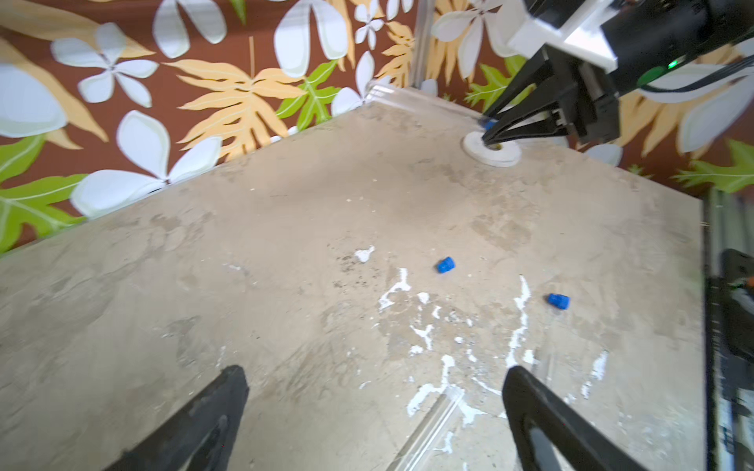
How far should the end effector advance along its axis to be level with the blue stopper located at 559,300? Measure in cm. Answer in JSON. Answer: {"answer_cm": 19.5}
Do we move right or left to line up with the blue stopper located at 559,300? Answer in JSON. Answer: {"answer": "right"}
